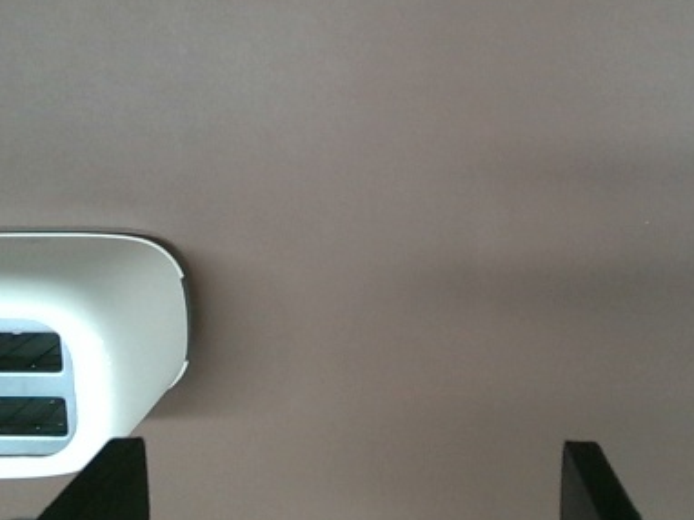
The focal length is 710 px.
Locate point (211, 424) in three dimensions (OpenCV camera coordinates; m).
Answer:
(-0.115, 0.140, 0.624)

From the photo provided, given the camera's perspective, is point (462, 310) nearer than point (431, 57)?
No

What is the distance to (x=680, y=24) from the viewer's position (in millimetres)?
524

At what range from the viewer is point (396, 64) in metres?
0.547

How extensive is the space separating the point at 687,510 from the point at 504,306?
0.251m

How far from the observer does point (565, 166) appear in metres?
0.555

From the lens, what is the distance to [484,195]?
0.564 meters

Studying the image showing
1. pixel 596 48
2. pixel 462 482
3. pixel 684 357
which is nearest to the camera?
pixel 596 48

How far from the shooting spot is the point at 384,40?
54.3cm

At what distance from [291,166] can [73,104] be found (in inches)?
7.11

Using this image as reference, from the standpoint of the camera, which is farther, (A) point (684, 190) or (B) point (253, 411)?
(B) point (253, 411)

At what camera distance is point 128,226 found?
0.591m

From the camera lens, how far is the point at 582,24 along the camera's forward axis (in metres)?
0.530

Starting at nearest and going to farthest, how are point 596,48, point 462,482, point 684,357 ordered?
point 596,48
point 684,357
point 462,482

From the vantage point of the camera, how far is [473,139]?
55.5 centimetres

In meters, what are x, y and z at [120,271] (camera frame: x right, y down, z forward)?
(-0.158, 0.007, 0.507)

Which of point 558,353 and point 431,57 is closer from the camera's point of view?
point 431,57

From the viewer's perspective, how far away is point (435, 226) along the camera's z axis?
57.3 cm

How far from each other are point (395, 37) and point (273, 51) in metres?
0.097

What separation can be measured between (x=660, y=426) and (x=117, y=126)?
1.706 feet

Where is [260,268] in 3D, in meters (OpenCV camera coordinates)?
(-0.070, 0.006, 0.590)

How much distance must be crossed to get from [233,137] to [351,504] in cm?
33.3

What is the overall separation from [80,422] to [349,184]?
0.260 metres
